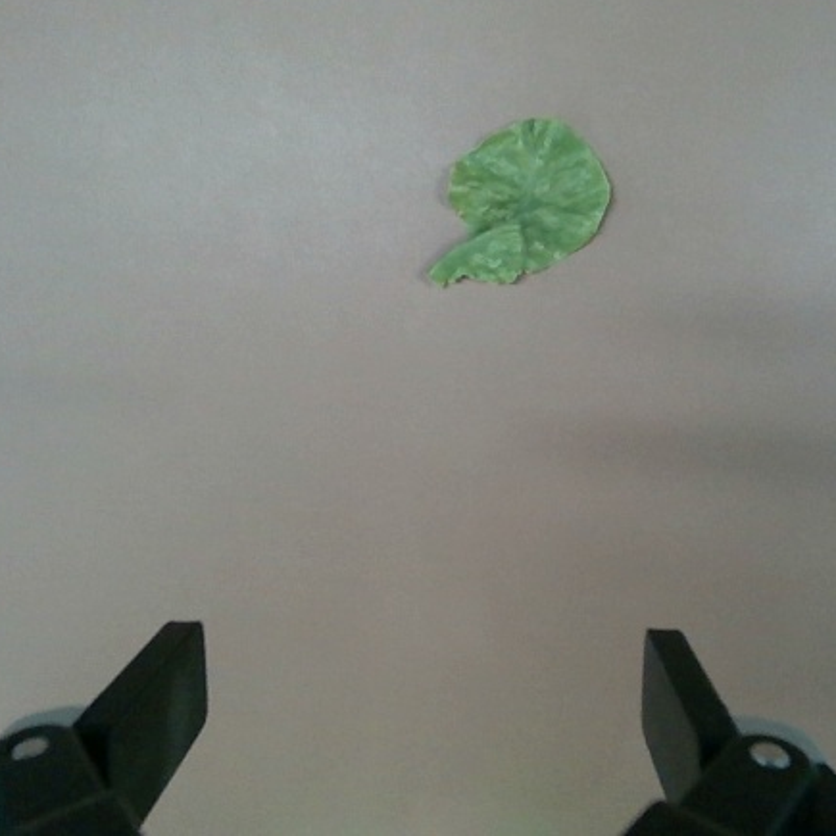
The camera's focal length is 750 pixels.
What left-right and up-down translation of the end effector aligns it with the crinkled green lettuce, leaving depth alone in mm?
Right 51 millimetres / up 167 millimetres
